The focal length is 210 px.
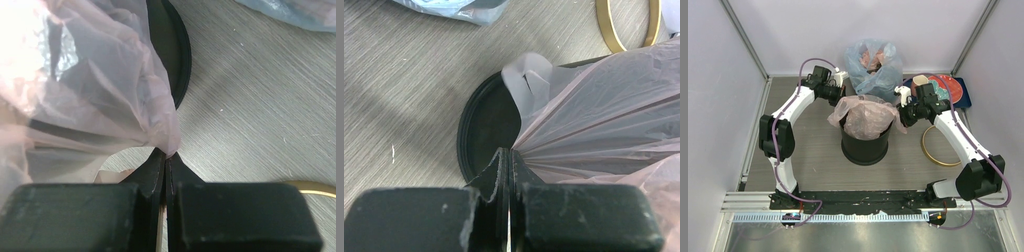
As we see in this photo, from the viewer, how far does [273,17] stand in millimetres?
230

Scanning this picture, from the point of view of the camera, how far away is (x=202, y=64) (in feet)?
0.937

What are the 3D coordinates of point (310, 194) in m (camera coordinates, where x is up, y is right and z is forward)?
(-0.097, 0.200, 0.287)

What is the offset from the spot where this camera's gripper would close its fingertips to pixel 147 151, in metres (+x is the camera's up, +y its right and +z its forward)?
(-0.022, -0.031, 0.175)

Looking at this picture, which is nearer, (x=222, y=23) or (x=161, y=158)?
(x=161, y=158)

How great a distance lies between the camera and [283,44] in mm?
262

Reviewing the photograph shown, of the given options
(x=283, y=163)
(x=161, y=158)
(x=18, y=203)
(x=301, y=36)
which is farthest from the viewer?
(x=283, y=163)

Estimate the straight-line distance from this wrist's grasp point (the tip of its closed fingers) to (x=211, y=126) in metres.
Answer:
0.163

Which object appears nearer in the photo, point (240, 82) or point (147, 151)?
point (240, 82)

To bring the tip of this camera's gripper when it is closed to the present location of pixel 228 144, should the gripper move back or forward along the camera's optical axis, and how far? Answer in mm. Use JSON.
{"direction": "forward", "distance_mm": 148}

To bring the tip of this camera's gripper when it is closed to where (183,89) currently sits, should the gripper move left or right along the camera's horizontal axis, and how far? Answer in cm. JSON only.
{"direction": "right", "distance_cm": 2.3}

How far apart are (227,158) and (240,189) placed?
28.0 centimetres

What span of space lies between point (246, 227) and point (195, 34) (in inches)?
11.35

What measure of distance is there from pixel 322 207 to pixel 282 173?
0.073 metres

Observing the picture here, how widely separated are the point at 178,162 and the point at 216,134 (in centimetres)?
20.2

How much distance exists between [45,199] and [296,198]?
41 millimetres

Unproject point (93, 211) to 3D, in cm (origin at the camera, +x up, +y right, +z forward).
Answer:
(-1.3, -1.2, 3.2)

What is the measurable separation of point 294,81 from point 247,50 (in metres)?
0.073

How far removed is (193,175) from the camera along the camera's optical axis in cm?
9.2

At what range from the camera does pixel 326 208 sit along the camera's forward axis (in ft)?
0.939

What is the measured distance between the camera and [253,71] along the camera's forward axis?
0.274 m

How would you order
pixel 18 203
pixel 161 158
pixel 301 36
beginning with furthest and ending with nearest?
pixel 301 36 → pixel 161 158 → pixel 18 203

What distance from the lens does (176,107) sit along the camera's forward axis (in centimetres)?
29.8

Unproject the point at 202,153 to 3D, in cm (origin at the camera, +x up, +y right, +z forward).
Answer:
(-4.1, 5.0, 30.7)

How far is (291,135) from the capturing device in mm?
279

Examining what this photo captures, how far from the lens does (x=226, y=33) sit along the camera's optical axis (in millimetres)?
273

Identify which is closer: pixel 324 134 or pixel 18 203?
pixel 18 203
